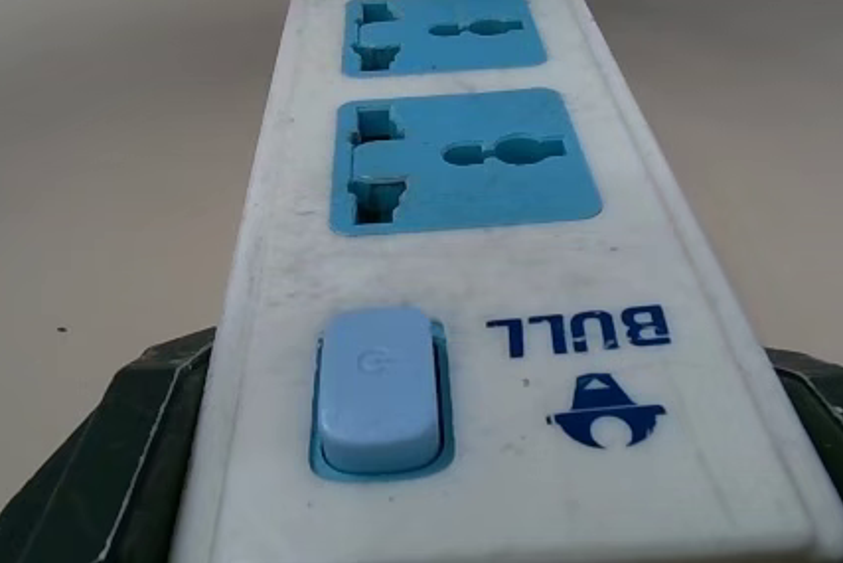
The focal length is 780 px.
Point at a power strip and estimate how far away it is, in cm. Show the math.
Location: (480, 224)
Endpoints: (237, 257), (770, 368)
Apparent size = sqrt((770 - 237)^2 + (368 - 257)^2) = 544 px
True size ≈ 5.5 cm
Depth = focal length * true size / apparent size = 780 * 5.5 / 544 = 7.9 cm
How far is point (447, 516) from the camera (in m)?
0.061
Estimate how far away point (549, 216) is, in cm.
8.7
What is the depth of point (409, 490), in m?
0.063
